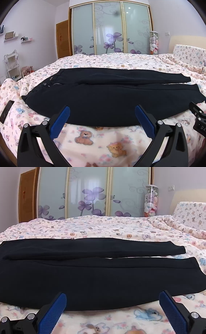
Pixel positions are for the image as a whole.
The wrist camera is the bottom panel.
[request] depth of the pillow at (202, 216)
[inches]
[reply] approximately 23.6in
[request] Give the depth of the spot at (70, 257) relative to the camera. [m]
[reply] approximately 0.328m
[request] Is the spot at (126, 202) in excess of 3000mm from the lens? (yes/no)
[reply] no
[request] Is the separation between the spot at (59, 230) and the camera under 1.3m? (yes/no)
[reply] yes
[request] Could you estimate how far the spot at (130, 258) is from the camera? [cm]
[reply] approximately 31.7cm
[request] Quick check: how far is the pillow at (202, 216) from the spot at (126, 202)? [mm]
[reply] approximately 1680mm
